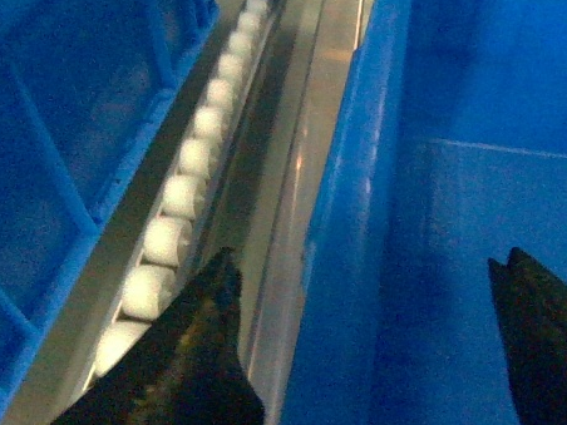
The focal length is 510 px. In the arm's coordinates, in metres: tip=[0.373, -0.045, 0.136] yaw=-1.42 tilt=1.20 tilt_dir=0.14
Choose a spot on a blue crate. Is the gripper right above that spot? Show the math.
Blue crate: pixel (529, 107)
Going straight down, the gripper lands at: (367, 297)
Gap right in the picture ≈ 0.127 m
Gap up in the picture ≈ 0.183 m
Picture right, in the arm's axes = (cos(yaw), sin(yaw)) = (cos(-1.42), sin(-1.42)) = (0.150, -0.989)
Picture up, in the arm's axes = (-sin(yaw), cos(yaw)) = (0.989, 0.150)
Move = gap right × picture right + gap up × picture up = 0.127 × (0.150, -0.989) + 0.183 × (0.989, 0.150) = (0.200, -0.098) m
Target = tip + move = (0.373, -0.045) + (0.200, -0.098) = (0.573, -0.143) m
Length of the move = √(0.200² + (-0.098)²) = 0.223 m
Lined up (within 0.02 m)? 0.223 ≥ 0.02, so no
